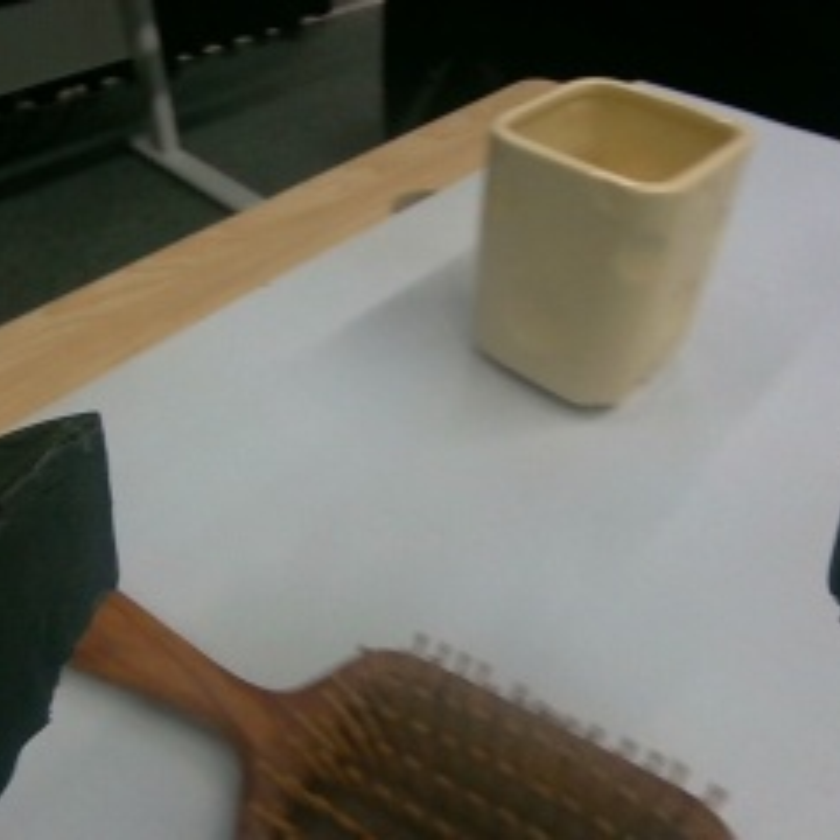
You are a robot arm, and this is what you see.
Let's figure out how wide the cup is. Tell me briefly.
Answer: The estimated width of the cup is 9.7 cm.
